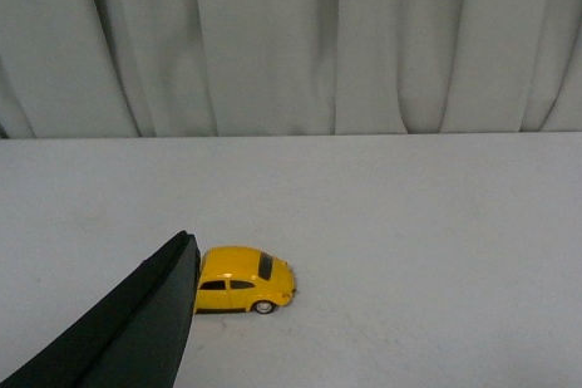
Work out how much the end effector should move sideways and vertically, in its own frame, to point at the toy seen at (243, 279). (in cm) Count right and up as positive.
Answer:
[-7.9, -22.0]
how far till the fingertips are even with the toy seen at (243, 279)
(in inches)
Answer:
7.5
